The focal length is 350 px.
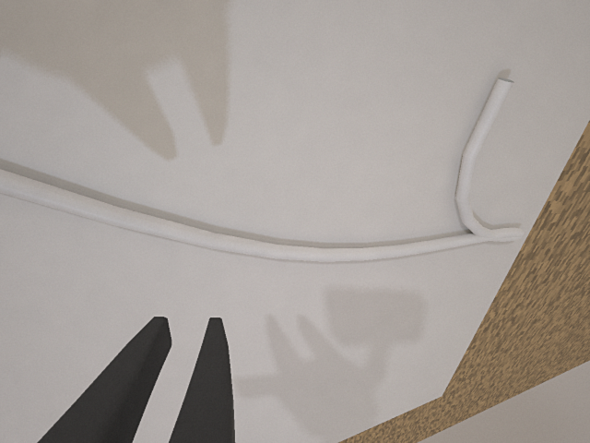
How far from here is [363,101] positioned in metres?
0.14

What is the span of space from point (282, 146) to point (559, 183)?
6.778 feet

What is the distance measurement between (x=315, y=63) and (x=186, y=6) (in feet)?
0.14

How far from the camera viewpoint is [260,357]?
222 millimetres

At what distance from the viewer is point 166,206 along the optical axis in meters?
0.13

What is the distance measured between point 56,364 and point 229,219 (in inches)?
4.20

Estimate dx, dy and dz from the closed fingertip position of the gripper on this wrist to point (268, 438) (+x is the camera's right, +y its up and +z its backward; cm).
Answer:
(0.5, -15.9, -21.2)

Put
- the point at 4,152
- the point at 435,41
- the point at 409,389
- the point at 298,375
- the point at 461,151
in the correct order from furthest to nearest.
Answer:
the point at 409,389 > the point at 298,375 > the point at 461,151 > the point at 435,41 > the point at 4,152

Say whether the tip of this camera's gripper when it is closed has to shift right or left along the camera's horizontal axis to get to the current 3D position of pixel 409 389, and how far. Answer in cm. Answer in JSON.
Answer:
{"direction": "right", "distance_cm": 14.5}

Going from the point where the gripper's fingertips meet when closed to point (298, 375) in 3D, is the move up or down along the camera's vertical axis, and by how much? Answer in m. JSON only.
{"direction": "down", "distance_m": 0.081}

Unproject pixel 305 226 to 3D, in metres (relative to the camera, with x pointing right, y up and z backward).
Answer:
(0.005, -0.002, -0.166)

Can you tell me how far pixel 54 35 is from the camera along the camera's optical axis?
0.300 feet

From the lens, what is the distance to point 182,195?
13.3 centimetres

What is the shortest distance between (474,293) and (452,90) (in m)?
0.19

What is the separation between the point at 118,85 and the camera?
0.10 metres

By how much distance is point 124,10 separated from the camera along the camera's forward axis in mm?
93

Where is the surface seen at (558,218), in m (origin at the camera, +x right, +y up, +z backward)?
(1.451, 0.018, -1.953)

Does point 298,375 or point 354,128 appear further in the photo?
point 298,375

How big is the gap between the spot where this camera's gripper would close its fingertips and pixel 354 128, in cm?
9.7

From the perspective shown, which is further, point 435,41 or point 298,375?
point 298,375

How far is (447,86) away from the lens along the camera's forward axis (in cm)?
14.6

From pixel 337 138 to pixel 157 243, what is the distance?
84 mm

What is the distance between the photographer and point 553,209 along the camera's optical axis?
187.2 cm

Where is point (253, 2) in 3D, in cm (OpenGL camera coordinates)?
(-1.2, 6.4, -10.3)

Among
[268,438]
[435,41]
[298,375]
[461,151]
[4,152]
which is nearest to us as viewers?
[4,152]

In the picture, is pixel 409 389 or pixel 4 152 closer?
pixel 4 152
